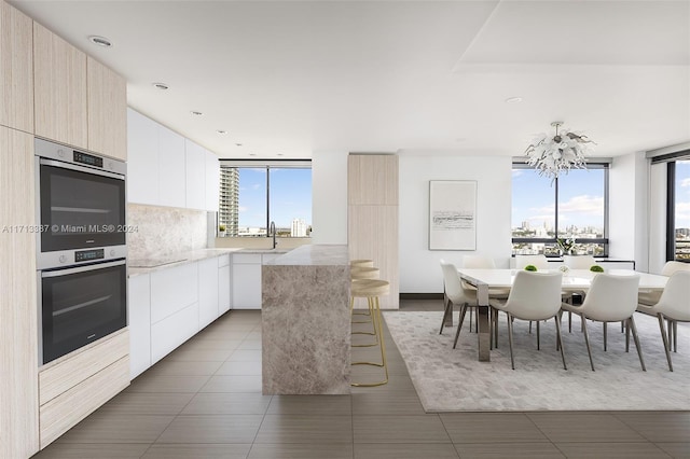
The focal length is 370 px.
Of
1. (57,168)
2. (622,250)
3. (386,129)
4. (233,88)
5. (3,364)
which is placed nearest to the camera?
(3,364)

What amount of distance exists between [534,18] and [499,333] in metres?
3.49

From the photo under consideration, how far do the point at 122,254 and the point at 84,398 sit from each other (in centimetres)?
100

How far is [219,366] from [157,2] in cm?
288

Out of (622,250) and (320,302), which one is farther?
(622,250)

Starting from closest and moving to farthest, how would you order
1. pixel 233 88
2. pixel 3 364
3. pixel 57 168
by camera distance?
pixel 3 364 < pixel 57 168 < pixel 233 88

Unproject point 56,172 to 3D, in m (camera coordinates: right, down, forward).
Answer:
(-1.75, -0.34, 2.27)

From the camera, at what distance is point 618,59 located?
8.98 ft

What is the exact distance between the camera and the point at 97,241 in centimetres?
260

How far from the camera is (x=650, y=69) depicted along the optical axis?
288cm

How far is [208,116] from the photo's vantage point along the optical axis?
13.1 feet

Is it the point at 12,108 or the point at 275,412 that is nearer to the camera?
the point at 12,108

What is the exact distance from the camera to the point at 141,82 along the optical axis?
9.97 ft

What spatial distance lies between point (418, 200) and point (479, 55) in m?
4.00

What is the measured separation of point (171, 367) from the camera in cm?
343

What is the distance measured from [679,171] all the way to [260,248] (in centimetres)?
677

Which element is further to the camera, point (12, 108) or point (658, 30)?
point (658, 30)

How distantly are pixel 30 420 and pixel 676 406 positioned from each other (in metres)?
4.19

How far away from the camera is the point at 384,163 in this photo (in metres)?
5.80

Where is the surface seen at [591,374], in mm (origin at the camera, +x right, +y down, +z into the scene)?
(2166, 1275, 3287)

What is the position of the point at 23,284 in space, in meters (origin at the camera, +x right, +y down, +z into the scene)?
(-1.76, 0.30, 2.04)

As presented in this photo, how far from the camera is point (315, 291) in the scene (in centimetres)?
280

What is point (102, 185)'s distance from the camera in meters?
2.68
